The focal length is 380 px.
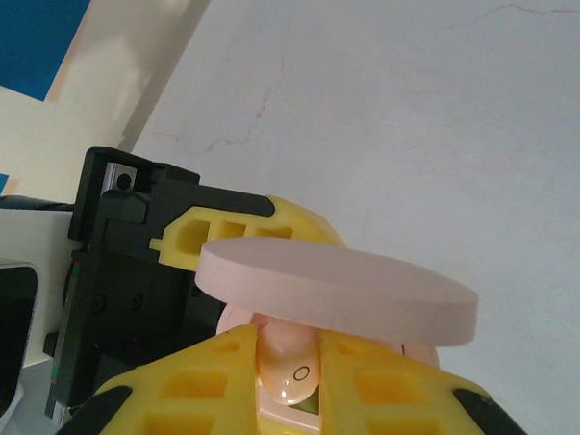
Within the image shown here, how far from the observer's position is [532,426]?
319mm

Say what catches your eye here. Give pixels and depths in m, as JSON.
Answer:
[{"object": "table", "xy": [413, 96], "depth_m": 0.407}]

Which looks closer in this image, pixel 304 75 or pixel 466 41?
pixel 466 41

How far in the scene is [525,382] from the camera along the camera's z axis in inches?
12.81

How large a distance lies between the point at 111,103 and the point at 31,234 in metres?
0.568

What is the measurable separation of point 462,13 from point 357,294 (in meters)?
0.436

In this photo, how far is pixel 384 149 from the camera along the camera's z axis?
41.5cm

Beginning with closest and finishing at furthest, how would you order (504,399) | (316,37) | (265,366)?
(265,366), (504,399), (316,37)

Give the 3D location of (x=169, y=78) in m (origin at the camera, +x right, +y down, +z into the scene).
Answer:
(-0.197, -0.228, 0.611)

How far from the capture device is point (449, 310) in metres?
0.066

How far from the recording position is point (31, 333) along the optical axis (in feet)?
0.417

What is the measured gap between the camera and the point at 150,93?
25.04 inches

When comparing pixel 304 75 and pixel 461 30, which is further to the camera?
pixel 304 75

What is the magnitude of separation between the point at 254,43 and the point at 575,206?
0.429 m

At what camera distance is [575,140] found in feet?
1.088

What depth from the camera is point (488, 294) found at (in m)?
0.348

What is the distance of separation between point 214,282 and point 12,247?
8.4cm

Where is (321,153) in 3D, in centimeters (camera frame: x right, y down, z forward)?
(3.8, -7.6, 45.2)
